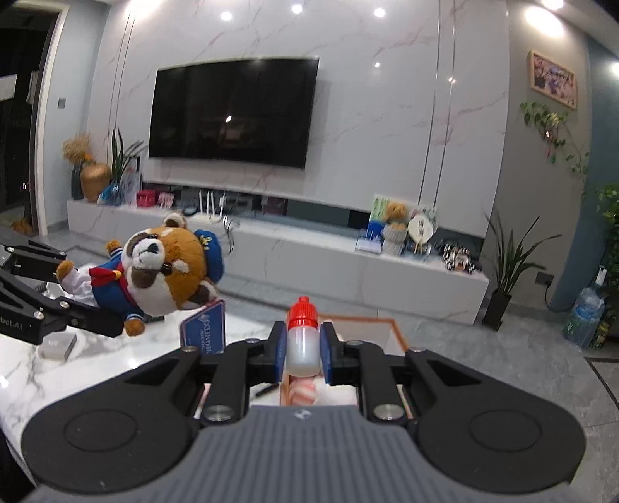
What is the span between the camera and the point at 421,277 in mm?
1546

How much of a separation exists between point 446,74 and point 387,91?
41.4 cm

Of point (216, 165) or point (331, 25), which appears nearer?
point (331, 25)

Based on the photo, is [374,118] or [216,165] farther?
[216,165]

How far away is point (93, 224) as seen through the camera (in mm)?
2064

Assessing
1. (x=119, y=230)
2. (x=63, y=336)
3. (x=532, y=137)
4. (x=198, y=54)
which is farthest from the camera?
(x=119, y=230)

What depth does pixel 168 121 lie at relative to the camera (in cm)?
175.8

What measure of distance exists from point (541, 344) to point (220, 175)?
2.485 meters

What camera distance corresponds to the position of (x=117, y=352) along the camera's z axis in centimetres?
49.6

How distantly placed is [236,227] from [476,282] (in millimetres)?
1492

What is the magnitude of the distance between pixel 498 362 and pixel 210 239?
1598mm

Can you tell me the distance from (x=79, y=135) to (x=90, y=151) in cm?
22.3

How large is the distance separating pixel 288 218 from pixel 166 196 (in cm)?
101.1

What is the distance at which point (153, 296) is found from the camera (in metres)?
0.169

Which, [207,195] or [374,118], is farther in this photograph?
[207,195]

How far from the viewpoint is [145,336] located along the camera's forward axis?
0.566 metres

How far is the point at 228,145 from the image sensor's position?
1724 millimetres

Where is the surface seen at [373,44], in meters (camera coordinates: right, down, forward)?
(0.429, -1.330, 1.388)

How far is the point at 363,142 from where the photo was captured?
1.629 m

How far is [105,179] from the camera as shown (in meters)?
2.017

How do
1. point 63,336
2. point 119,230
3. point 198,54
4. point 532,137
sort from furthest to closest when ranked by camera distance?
point 119,230 > point 198,54 > point 532,137 > point 63,336

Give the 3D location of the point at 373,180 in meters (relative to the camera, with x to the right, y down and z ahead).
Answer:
(0.422, -0.482, 1.696)

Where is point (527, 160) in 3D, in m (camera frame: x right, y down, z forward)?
(1.452, -0.645, 1.379)
